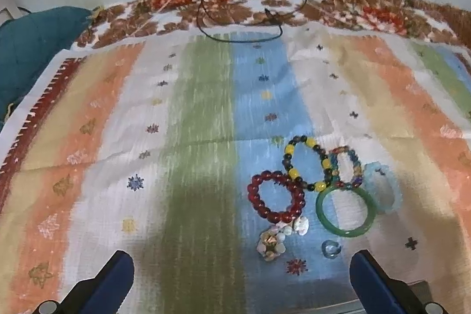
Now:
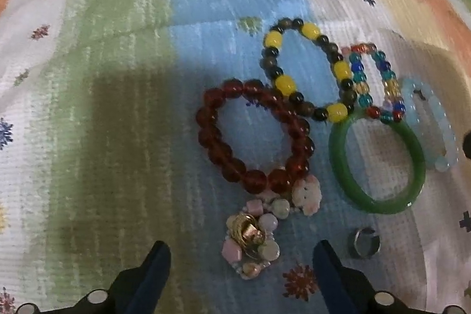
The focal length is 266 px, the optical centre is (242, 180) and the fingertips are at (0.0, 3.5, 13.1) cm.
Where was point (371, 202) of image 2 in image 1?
[338, 231]
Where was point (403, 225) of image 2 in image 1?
[360, 243]
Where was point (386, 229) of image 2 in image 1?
[347, 245]
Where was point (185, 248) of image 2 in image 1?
[239, 245]
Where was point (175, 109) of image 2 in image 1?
[238, 183]
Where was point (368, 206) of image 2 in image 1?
[337, 232]
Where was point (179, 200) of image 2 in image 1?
[238, 224]
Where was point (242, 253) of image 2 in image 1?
[266, 249]
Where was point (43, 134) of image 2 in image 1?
[164, 187]
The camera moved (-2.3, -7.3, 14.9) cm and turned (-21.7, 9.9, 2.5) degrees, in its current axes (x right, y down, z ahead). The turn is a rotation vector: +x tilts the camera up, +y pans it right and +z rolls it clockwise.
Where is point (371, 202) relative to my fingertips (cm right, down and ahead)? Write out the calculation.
In image 1: (338, 231)
Lens distortion: noticeable, but triangulation still works here
Without the rotation = (338, 231) rotated by (21.7, -9.9, -2.5) degrees = (288, 126)
Shift in x = 288 - 371 = -83 px
Pixels from centre = 288 - 242 = 46 px
Depth = (focal length × move right - pixels from centre × move ahead) / shift = (266 × (-2.3) - 46 × 14.9) / (-83) = (-611.8 - 685.4) / (-83) = -1297.2 / (-83) = 15.6 cm
Right of the camera ≈ 8.2 cm
Down from the camera ≈ 1.4 cm
Offset = (right, down, depth) - fingertips = (8.2, 1.4, 15.6) - (0.0, 3.5, 13.1) = (8.2, -2.1, 2.5) cm
Between the fingers? no
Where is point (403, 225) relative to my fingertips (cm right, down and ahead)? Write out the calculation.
In image 1: (360, 243)
Lens distortion: too large to triangulate
Depth by eye ≈ 14.9 cm
Right of the camera ≈ 10.5 cm
Down from the camera ≈ 2.9 cm
Offset = (right, down, depth) - fingertips = (10.5, 2.9, 14.9) - (0.0, 3.5, 13.1) = (10.5, -0.6, 1.8) cm
Between the fingers? no
